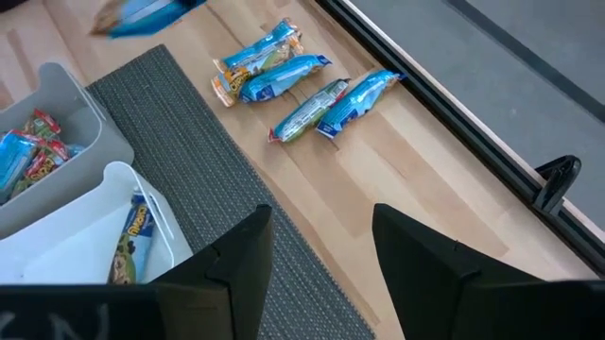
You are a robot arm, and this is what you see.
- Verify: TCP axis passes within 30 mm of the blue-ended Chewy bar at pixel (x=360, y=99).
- No.
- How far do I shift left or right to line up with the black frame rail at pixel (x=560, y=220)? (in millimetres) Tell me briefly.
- 269 mm to the right, more or less.
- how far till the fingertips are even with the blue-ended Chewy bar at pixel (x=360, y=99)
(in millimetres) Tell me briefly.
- Roughly 295 mm.
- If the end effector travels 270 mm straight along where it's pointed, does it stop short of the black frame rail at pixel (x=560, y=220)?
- No.
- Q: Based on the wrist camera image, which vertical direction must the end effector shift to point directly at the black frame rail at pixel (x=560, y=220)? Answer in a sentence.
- The gripper should go down.
